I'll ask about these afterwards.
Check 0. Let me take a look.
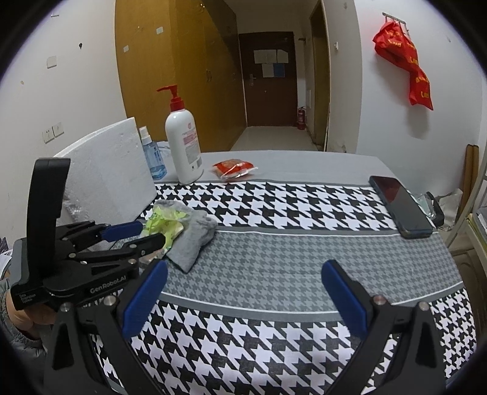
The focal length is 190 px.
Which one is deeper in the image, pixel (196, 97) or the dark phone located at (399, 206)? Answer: pixel (196, 97)
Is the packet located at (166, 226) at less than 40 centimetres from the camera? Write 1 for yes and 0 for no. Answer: 1
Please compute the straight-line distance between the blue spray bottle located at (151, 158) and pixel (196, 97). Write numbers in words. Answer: one hundred forty centimetres
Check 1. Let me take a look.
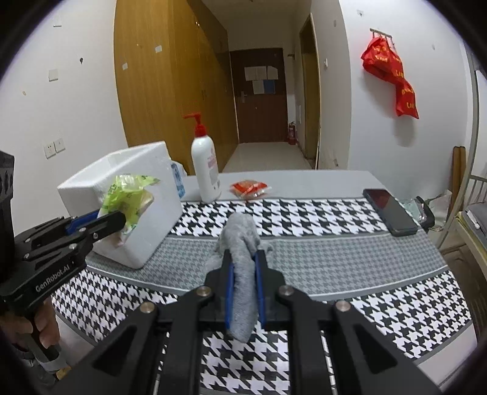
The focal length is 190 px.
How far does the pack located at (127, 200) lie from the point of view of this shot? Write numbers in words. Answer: fifteen centimetres
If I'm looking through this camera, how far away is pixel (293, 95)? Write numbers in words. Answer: three hundred twelve centimetres
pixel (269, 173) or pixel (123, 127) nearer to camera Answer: pixel (269, 173)
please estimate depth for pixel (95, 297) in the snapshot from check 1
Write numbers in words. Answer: twenty-one centimetres
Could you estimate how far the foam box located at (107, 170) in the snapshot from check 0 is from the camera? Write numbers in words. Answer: twenty-one centimetres
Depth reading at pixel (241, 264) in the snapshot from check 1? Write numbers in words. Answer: eleven centimetres
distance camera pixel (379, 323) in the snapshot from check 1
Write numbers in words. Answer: fifteen centimetres
